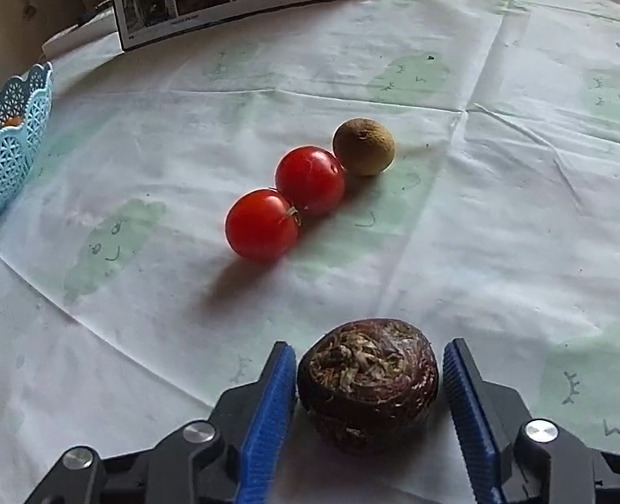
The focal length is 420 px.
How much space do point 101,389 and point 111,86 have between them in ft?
1.03

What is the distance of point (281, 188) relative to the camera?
0.17 meters

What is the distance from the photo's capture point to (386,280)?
0.15 m

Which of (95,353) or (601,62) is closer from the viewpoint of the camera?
(95,353)

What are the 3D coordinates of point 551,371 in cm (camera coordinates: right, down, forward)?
(7.3, 3.7, 11.0)

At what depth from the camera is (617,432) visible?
91 millimetres

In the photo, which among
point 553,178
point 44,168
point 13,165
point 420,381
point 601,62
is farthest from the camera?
point 44,168

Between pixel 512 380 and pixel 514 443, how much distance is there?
4.7cm

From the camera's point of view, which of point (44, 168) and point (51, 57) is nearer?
point (44, 168)

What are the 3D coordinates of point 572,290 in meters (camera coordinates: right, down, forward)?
(0.089, 0.014, 0.124)

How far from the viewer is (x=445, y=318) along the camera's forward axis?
132mm

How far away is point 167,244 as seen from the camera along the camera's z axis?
187 millimetres

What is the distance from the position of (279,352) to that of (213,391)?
39 millimetres

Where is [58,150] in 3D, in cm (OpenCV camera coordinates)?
(-21.0, -8.0, 29.5)

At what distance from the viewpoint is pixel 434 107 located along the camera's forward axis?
0.21 m

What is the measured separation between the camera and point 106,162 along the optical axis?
0.25 meters

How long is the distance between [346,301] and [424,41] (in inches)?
8.17

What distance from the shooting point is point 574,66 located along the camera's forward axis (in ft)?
0.68

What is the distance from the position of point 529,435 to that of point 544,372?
1.97 inches

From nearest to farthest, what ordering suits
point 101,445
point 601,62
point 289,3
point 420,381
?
point 420,381
point 101,445
point 601,62
point 289,3

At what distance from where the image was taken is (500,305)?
129 mm

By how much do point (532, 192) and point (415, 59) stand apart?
0.14m

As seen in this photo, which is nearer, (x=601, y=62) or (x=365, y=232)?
(x=365, y=232)
